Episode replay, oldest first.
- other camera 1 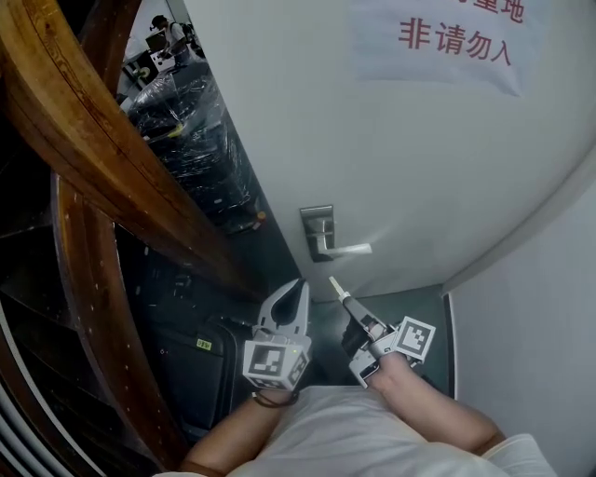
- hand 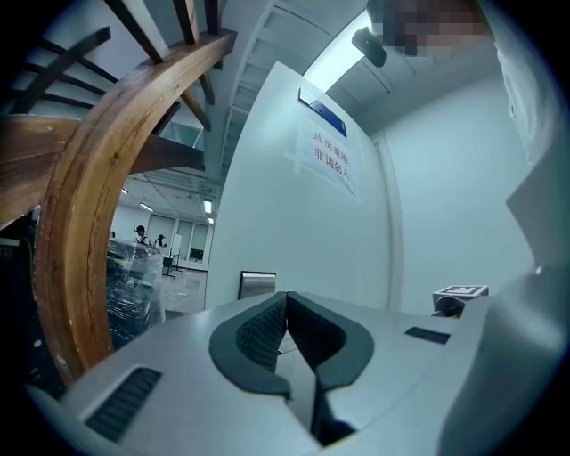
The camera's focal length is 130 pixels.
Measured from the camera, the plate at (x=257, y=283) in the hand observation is 24.2 centimeters away.
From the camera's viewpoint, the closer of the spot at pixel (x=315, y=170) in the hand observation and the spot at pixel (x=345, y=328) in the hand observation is the spot at pixel (x=345, y=328) in the hand observation.
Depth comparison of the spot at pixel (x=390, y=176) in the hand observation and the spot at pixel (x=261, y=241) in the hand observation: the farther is the spot at pixel (x=390, y=176) in the hand observation.
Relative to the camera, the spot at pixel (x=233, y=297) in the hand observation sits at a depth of 22.1 centimeters.
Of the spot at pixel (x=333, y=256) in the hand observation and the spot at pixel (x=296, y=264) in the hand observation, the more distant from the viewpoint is the spot at pixel (x=333, y=256) in the hand observation.
